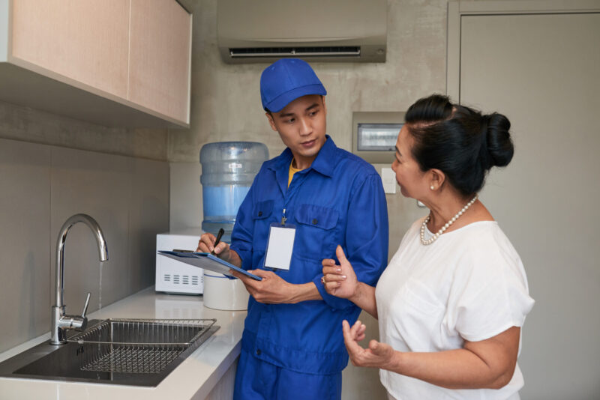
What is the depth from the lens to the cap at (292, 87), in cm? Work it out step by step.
Edges: (261, 103), (321, 82)
True span across the view ≈ 17.2 cm
Apparent span = √((321 − 261)² + (103 − 82)²) = 64 px
Focal length ≈ 580 px
Depth = focal length × true span ÷ apparent span = 580 × 17.2 ÷ 64 = 155.9 cm
